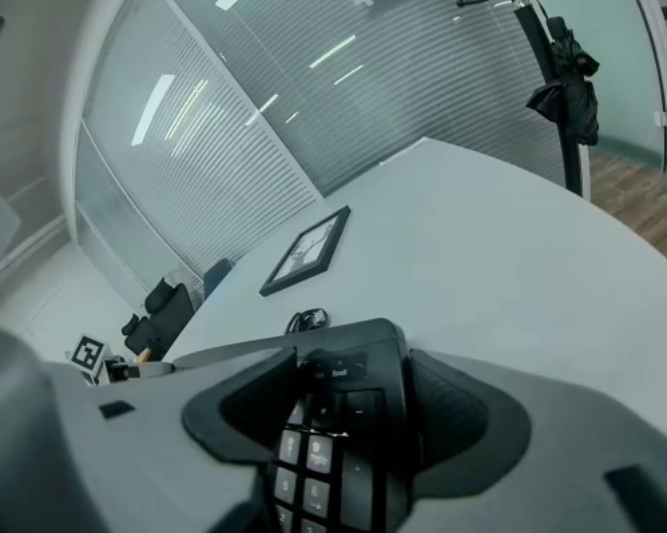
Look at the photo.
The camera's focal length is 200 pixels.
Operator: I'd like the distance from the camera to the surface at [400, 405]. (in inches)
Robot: The camera is 3.1 inches from the surface at [400, 405].
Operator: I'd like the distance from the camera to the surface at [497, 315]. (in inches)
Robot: The camera is 3.6 inches from the surface at [497, 315].
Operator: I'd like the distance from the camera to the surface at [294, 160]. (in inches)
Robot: The camera is 27.0 inches from the surface at [294, 160].
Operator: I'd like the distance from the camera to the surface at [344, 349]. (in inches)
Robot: The camera is 4.3 inches from the surface at [344, 349].
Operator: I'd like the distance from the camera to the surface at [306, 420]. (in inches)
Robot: The camera is 3.6 inches from the surface at [306, 420].
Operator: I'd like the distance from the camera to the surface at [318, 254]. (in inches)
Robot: The camera is 11.9 inches from the surface at [318, 254].
